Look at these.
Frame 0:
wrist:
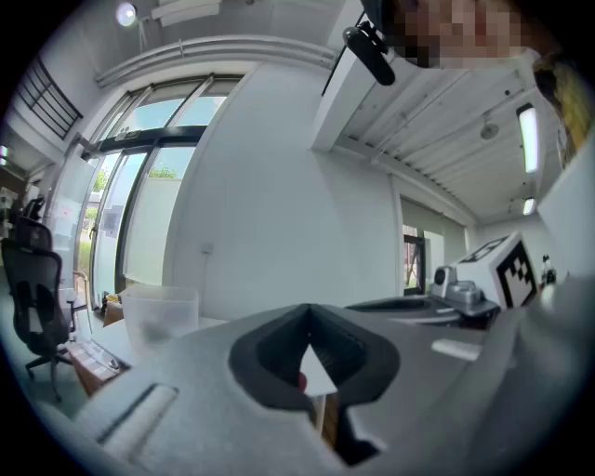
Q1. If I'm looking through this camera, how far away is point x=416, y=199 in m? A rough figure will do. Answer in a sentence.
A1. From the look of it, point x=416, y=199 is 1.9 meters from the camera.

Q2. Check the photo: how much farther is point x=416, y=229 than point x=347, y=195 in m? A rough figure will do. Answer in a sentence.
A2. Point x=416, y=229 sits deeper in the scene than point x=347, y=195, by 0.6 meters.

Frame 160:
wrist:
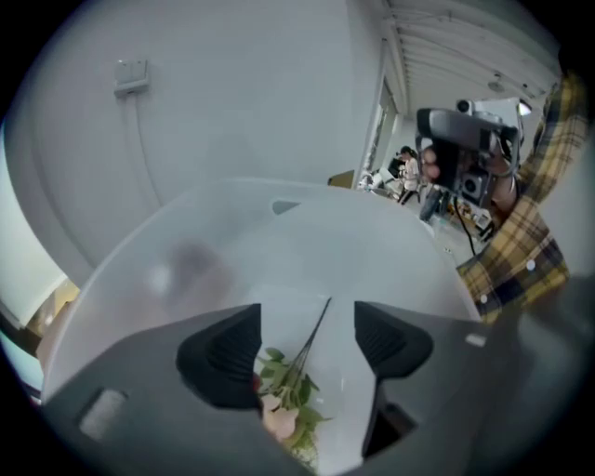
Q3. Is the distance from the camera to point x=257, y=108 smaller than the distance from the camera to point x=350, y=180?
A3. Yes.

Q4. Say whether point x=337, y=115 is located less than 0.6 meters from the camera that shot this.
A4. No.

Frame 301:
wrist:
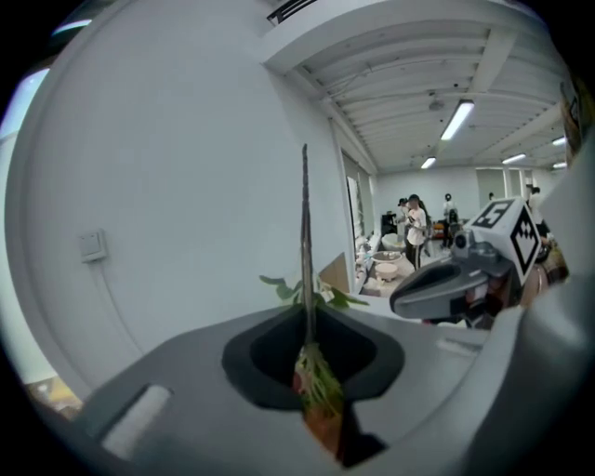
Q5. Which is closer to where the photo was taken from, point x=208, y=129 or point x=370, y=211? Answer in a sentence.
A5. Comparing how far point x=208, y=129 and point x=370, y=211 are from the camera, the nearer is point x=208, y=129.

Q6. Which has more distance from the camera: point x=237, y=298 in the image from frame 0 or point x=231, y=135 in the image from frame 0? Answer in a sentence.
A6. For point x=231, y=135 in the image from frame 0 versus point x=237, y=298 in the image from frame 0, the deeper object is point x=231, y=135 in the image from frame 0.

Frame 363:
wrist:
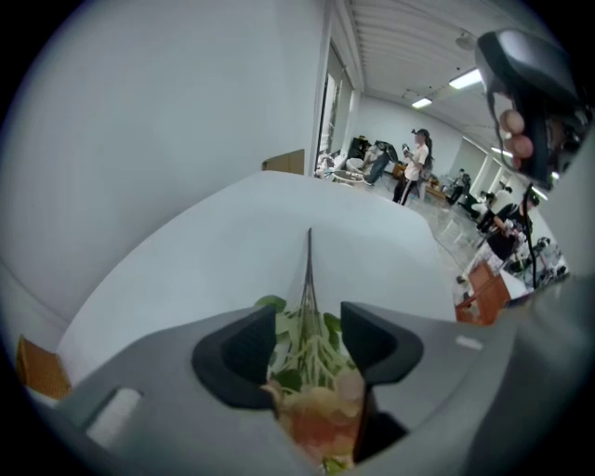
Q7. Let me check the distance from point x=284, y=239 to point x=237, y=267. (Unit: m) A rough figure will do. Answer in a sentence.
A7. The 3D distance between point x=284, y=239 and point x=237, y=267 comes to 0.1 meters.

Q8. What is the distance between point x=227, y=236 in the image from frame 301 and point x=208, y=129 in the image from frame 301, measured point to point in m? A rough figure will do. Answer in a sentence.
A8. As the crow flies, point x=227, y=236 in the image from frame 301 to point x=208, y=129 in the image from frame 301 is 0.5 meters.

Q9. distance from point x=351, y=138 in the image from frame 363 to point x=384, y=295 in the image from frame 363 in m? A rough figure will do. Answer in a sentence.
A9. The vector from point x=351, y=138 in the image from frame 363 to point x=384, y=295 in the image from frame 363 has a length of 5.4 meters.

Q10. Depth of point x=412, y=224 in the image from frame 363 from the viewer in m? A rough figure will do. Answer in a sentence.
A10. Relative to the camera, point x=412, y=224 in the image from frame 363 sits at a depth of 0.3 meters.

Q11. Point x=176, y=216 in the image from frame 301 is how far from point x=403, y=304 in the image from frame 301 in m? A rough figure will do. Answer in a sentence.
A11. As the crow flies, point x=403, y=304 in the image from frame 301 to point x=176, y=216 in the image from frame 301 is 0.6 meters.

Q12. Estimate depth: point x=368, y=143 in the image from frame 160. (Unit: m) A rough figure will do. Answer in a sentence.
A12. The z-distance from the camera to point x=368, y=143 in the image from frame 160 is 1.4 meters.

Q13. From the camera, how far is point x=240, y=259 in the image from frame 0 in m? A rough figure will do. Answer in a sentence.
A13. Point x=240, y=259 in the image from frame 0 has a depth from the camera of 1.1 meters.

